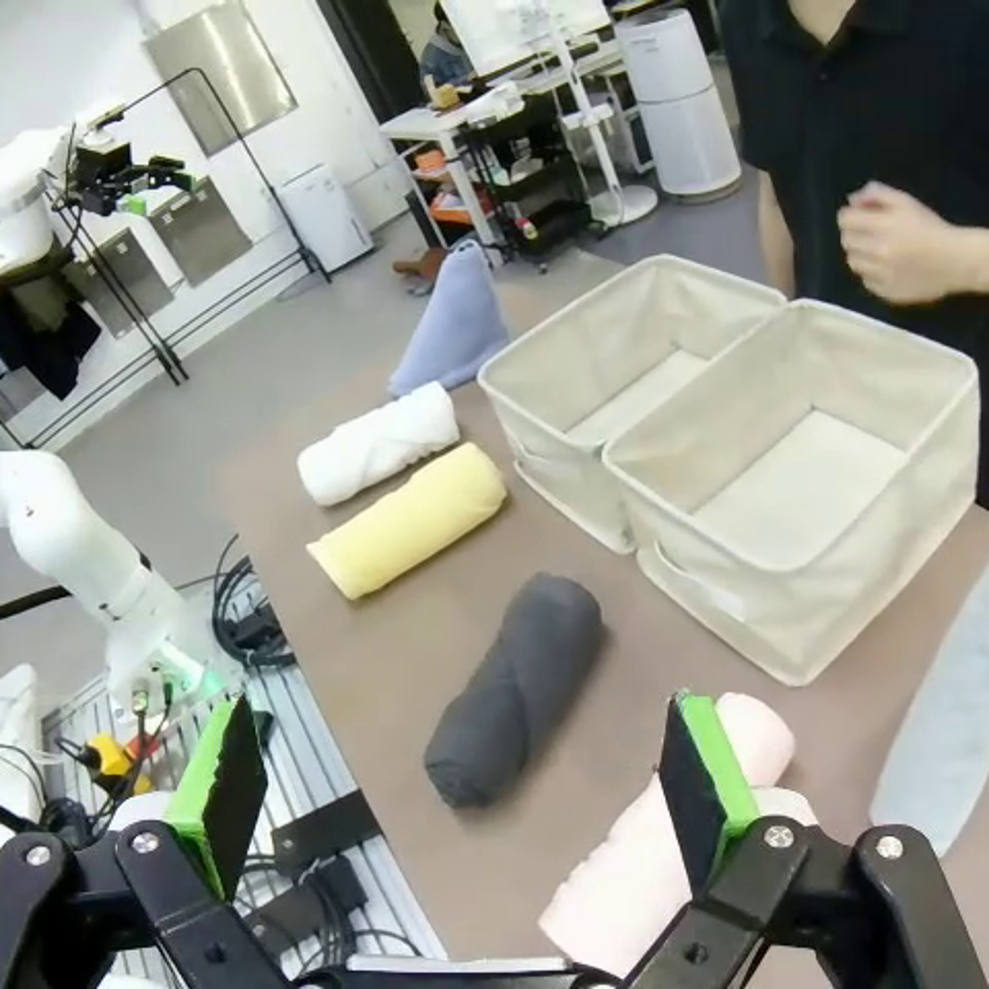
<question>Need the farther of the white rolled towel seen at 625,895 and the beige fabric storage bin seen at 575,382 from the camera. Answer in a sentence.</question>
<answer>My answer is the beige fabric storage bin.</answer>
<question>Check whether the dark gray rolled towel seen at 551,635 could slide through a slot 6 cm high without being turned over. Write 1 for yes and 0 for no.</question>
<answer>0</answer>
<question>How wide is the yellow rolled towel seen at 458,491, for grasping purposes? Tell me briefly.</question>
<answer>Somewhere near 8.2 cm.</answer>
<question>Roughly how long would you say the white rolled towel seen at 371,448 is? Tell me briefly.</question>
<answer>Best guess, 20.8 cm.</answer>
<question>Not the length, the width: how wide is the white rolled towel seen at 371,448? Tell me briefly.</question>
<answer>7.9 cm or so.</answer>
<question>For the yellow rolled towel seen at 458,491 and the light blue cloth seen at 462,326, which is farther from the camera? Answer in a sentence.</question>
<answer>I'd go with the light blue cloth.</answer>
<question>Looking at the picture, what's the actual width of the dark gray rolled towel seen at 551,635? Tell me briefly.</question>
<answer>The dark gray rolled towel seen at 551,635: about 8.1 cm.</answer>
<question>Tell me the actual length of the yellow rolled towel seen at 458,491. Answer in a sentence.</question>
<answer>I'd guess 21.4 cm.</answer>
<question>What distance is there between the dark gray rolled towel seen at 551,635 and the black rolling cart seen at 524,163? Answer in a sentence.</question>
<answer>That's roughly 290.9 cm.</answer>
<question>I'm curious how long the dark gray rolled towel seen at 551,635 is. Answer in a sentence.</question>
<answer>My estimate is 21.0 cm.</answer>
